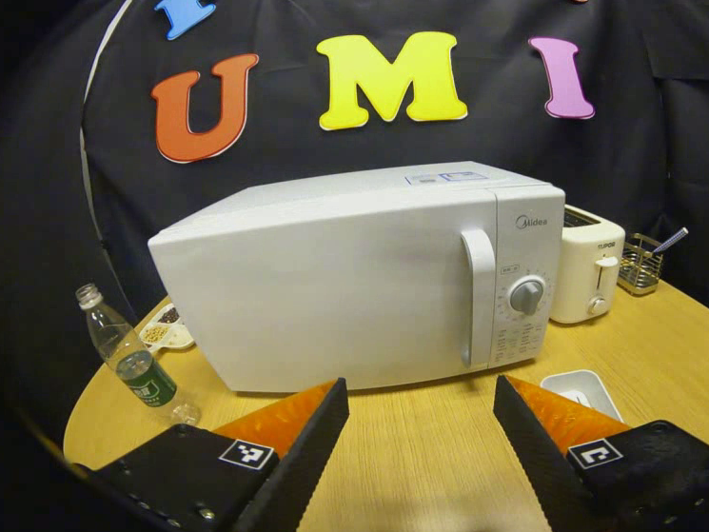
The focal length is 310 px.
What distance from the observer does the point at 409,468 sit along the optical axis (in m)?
0.214

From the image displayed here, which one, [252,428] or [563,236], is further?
[563,236]

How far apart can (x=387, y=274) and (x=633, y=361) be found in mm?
332

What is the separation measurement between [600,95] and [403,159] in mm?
618

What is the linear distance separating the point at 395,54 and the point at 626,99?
67.2cm

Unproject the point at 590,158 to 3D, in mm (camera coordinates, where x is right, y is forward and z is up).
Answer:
(607, 574, 327)

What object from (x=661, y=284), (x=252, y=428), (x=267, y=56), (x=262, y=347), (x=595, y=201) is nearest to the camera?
(x=252, y=428)

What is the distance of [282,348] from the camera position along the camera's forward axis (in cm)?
28.8

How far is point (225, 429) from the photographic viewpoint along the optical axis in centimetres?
9.6

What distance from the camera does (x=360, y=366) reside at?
298mm

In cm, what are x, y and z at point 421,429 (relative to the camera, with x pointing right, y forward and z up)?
(5.5, 25.5, -18.4)

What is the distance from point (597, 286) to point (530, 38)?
0.734 meters

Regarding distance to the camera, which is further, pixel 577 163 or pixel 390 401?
pixel 577 163

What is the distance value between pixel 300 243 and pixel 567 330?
36.6 cm

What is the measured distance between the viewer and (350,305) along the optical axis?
260mm

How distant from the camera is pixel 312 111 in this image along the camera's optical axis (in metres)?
0.597

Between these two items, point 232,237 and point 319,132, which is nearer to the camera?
point 232,237

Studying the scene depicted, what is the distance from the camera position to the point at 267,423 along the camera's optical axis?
4.16 inches

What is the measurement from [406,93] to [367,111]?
0.338 feet

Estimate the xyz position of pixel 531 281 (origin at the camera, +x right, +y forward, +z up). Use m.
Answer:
(0.160, 0.243, -0.018)

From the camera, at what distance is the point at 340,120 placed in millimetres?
607

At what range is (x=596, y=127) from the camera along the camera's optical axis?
1.756 feet

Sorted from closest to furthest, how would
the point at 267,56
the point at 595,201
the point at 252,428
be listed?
the point at 252,428 → the point at 267,56 → the point at 595,201
